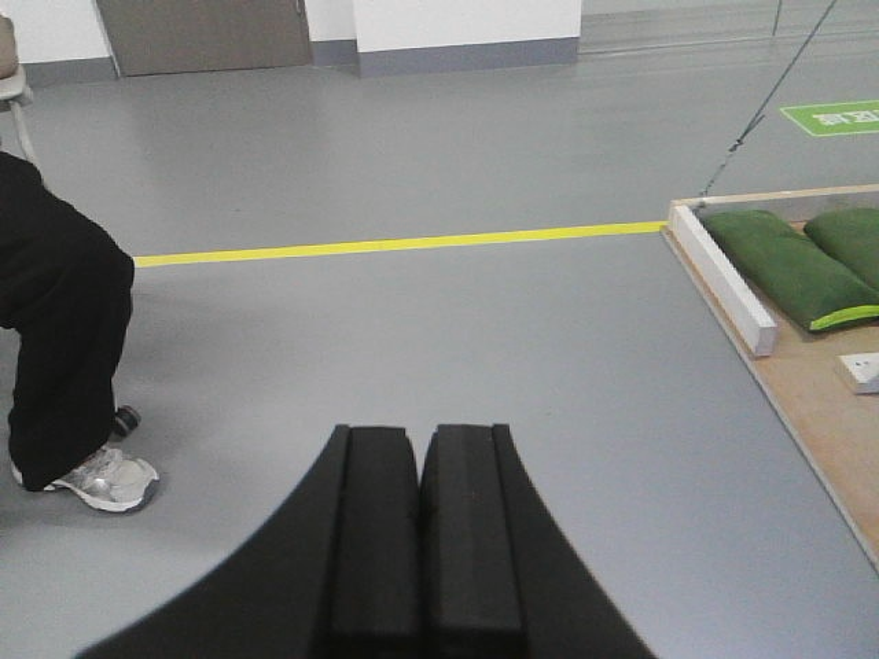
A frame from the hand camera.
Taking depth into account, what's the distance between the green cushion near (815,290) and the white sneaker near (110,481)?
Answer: Taking depth into account, the green cushion near (815,290) and the white sneaker near (110,481) are 56.0 inches apart.
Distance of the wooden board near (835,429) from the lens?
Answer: Seen from the camera, the wooden board near (835,429) lies at a depth of 48.4 inches.
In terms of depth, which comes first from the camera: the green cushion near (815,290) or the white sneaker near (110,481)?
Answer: Of the green cushion near (815,290) and the white sneaker near (110,481), the camera is closer to the white sneaker.
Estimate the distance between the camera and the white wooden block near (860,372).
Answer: The camera's distance to the white wooden block near (860,372) comes out to 50.9 inches.
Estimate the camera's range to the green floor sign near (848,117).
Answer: The scene depth at the green floor sign near (848,117) is 93.4 inches.
